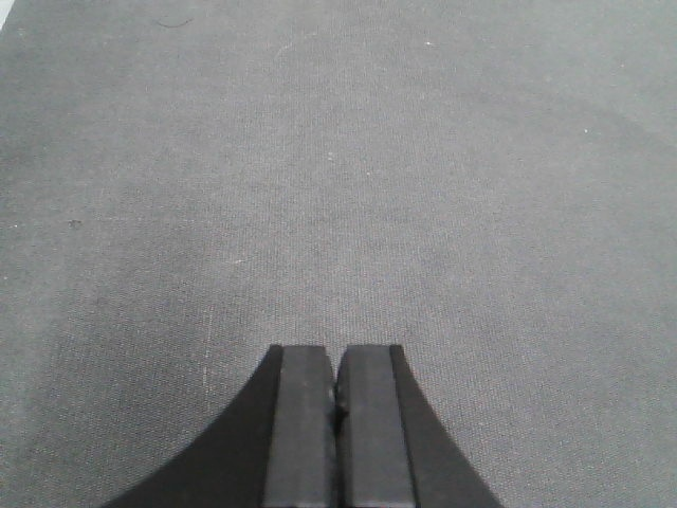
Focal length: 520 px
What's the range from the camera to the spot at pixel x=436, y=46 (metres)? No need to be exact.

Approximately 0.52 m

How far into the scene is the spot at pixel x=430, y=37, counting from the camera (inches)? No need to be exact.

Approximately 21 in

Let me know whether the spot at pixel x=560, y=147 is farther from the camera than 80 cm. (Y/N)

N

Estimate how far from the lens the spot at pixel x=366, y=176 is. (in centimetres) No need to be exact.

Approximately 42 cm

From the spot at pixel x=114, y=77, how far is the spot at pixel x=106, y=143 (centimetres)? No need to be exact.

Approximately 8 cm

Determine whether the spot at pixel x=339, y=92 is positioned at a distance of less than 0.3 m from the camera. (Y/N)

N

